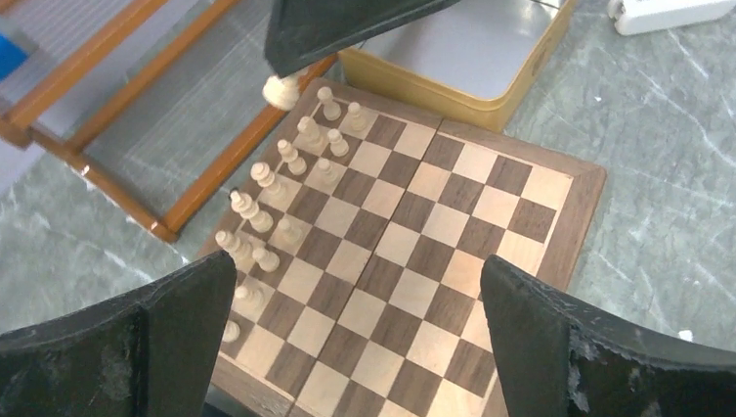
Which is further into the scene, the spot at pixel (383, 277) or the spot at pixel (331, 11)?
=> The spot at pixel (383, 277)
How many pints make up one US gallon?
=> Eight pints
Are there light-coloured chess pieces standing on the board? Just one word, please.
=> Yes
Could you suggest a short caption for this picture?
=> Robot gripper over a chess set
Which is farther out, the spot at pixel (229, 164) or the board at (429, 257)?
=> The spot at pixel (229, 164)
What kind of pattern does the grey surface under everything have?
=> Marble-like veining
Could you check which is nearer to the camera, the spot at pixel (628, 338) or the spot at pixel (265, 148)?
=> The spot at pixel (628, 338)
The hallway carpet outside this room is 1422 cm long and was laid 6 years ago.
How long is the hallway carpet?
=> The hallway carpet is 1422 cm long.
